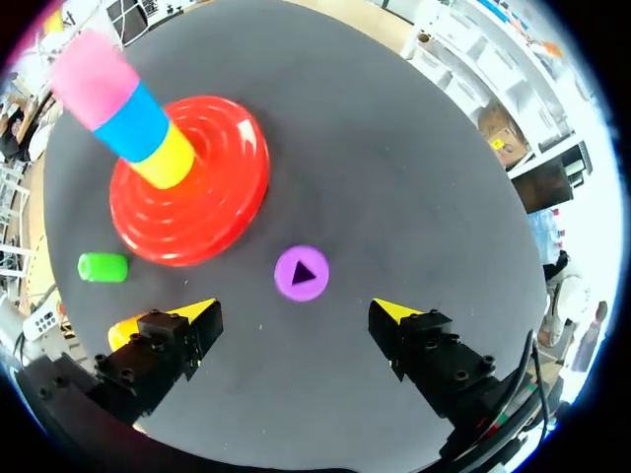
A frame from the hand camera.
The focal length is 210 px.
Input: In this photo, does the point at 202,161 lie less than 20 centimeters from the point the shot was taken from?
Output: yes
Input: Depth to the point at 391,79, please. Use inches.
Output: approximately 8.6 inches
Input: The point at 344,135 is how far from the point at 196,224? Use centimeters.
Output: approximately 16.0 centimeters
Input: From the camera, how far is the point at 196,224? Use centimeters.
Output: approximately 14.4 centimeters
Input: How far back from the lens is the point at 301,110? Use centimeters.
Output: approximately 19.3 centimeters
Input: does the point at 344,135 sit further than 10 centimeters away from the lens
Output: yes
